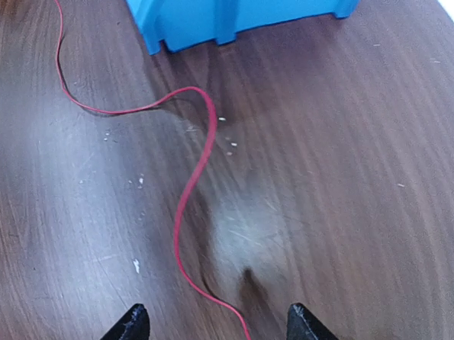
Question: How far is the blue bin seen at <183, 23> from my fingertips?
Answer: 7.6 in.

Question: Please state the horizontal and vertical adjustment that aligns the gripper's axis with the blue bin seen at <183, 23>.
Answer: Left 1.0 in, up 5.1 in.

